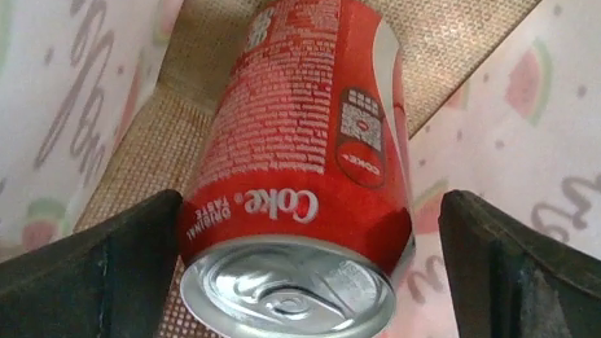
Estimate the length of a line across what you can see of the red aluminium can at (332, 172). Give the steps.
True size ≈ 6.0 cm
Opposite edges: (194, 172), (408, 172)
Size in pixels = 408 - 194 = 214 px
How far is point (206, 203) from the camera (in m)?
0.126
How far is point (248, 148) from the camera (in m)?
0.131
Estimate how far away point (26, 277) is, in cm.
8.0
